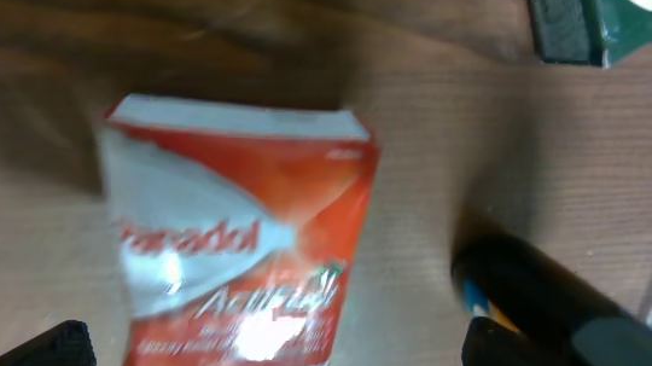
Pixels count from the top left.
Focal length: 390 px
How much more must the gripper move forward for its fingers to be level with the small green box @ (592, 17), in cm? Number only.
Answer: 6
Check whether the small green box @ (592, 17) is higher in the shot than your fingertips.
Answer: yes
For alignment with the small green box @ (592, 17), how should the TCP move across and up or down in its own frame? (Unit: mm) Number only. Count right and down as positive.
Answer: (+95, -70)
